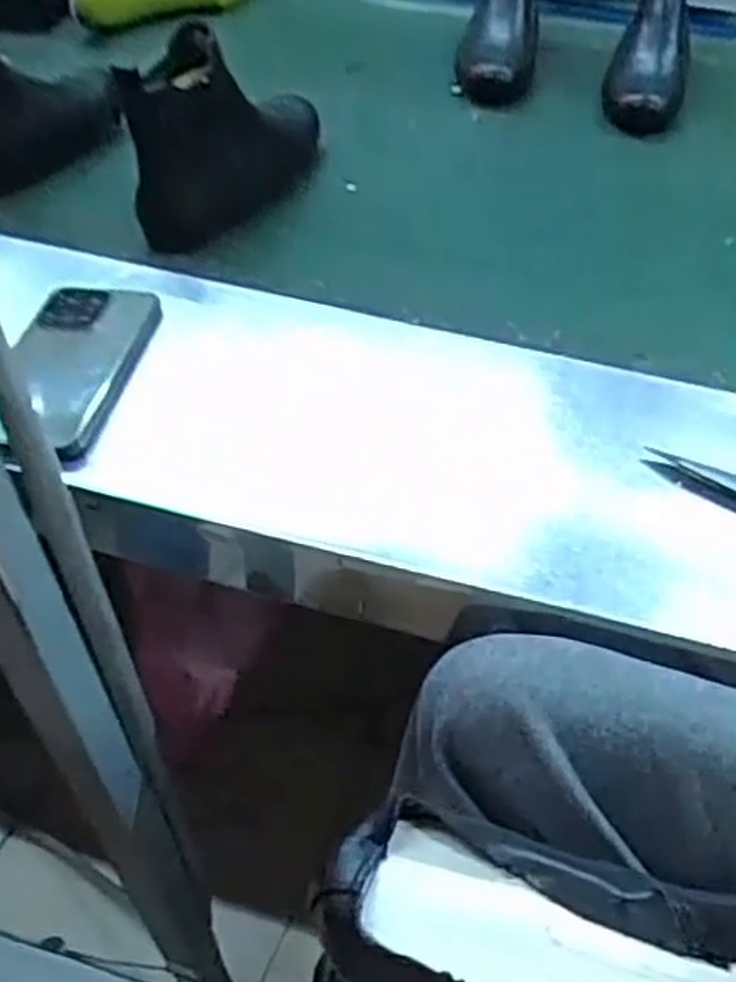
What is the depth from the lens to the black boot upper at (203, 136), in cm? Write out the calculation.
Edges: (139, 226), (317, 112)
True size across the line of sight ~ 18.2 cm
Size in the image = sqrt((317 - 139)**2 + (226 - 112)**2) = 211 px
Focal length ~ 950 px
Depth = focal length * true size / size in the image = 950 * 18.2 / 211 = 81.9 cm
